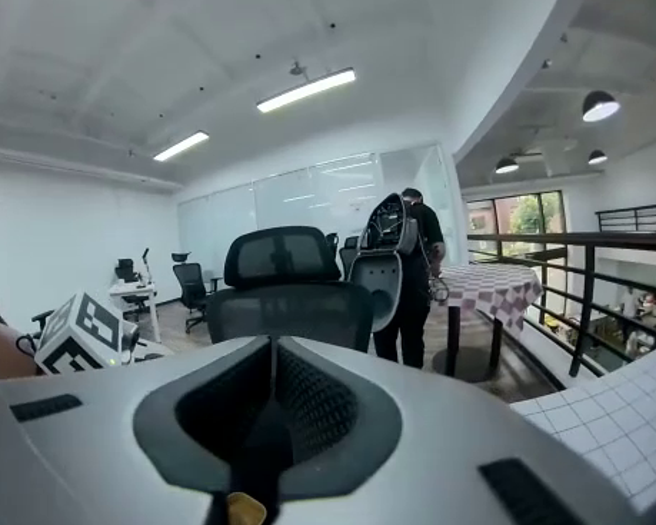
measured depth of point (126, 77): 141 cm
the person near (413, 261) z distance from camera: 127 cm
depth to point (230, 50): 170 cm
depth at point (279, 271): 64 cm
point (293, 60) range from camera: 207 cm
viewer distance to point (380, 57): 216 cm
dist the person near (413, 261) to point (396, 186): 220 cm
point (380, 57) → point (126, 77) length: 349 cm
